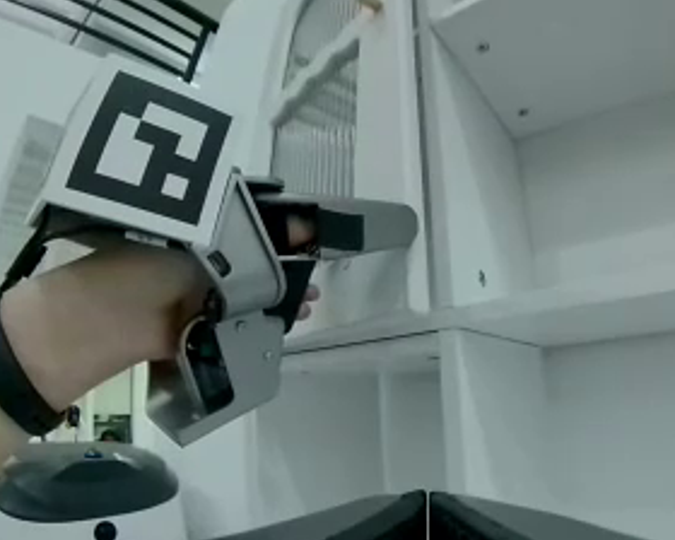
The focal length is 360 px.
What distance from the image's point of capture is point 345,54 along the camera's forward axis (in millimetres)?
400

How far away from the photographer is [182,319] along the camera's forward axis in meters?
0.184

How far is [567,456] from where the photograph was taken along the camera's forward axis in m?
0.330

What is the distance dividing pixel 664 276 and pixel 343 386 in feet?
1.391

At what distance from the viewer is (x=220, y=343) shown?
0.559 ft

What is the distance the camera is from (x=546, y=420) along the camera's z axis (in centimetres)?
35.2

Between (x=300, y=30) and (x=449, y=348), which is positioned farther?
(x=300, y=30)

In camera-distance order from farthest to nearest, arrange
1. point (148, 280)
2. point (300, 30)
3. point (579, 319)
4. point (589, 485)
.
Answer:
point (300, 30) > point (589, 485) > point (579, 319) > point (148, 280)

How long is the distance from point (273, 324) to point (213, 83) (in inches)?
75.94

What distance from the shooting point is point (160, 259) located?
17.3 centimetres

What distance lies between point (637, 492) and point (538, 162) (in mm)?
449

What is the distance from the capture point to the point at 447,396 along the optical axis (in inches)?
9.17

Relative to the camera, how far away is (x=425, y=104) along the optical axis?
0.317m

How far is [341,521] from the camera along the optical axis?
0.270ft

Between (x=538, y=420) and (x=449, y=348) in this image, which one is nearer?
(x=449, y=348)

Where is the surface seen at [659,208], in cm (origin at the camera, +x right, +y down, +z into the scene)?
(36.7, -8.6, 32.2)

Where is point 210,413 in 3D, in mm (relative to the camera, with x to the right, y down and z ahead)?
(-64, 68, 171)

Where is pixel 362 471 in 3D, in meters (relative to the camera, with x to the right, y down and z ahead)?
(0.026, 0.290, 0.481)

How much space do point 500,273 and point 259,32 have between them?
160.0cm

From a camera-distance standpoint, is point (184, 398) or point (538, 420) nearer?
point (184, 398)

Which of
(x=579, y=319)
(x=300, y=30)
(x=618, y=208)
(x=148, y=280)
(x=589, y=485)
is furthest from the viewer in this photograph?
(x=300, y=30)

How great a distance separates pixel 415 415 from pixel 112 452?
78.7 centimetres

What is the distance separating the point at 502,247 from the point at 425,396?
0.824ft
